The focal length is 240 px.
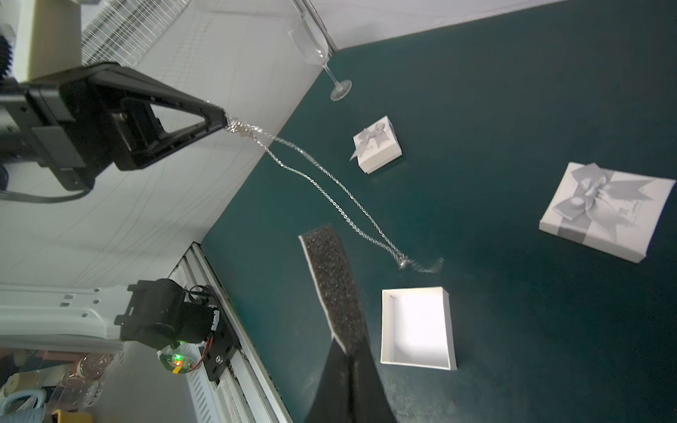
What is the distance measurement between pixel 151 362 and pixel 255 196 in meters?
0.41

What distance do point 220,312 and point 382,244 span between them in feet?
1.16

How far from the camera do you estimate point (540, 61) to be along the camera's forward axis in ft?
1.21

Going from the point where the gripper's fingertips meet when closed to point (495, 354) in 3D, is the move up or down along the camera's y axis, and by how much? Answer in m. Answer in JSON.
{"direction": "down", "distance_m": 0.085}

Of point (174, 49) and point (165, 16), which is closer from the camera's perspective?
point (165, 16)

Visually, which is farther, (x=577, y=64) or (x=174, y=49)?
(x=174, y=49)

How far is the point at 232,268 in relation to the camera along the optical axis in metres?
0.53

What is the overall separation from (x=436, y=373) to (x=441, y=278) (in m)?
0.10

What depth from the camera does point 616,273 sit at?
0.22m

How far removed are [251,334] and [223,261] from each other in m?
0.22

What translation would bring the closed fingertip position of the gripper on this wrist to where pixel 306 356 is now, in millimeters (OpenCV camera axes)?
(-55, 148, 242)

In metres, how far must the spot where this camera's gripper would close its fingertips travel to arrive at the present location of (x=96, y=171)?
0.22

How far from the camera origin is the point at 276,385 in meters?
0.34

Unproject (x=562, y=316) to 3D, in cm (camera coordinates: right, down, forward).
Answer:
(20.3, 9.5, 22.1)

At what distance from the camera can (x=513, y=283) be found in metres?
0.25

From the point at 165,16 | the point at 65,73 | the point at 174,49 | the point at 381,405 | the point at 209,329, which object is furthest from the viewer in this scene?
the point at 174,49

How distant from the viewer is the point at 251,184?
68.1 centimetres

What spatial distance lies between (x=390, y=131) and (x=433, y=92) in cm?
13.0

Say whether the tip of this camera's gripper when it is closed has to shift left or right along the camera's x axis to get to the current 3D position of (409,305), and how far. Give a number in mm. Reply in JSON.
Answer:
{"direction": "right", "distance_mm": 79}

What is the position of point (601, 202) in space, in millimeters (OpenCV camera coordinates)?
(248, -3, 228)

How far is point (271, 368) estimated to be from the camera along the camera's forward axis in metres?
0.36

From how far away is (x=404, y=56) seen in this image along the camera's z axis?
57.6 centimetres

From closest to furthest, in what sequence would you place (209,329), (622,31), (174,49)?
(622,31) → (209,329) → (174,49)

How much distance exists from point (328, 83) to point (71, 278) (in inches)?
31.72

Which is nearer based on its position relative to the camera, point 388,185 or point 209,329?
point 388,185

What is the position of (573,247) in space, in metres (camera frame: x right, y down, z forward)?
(0.233, 0.039, 0.241)

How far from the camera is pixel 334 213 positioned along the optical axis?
17.56 inches
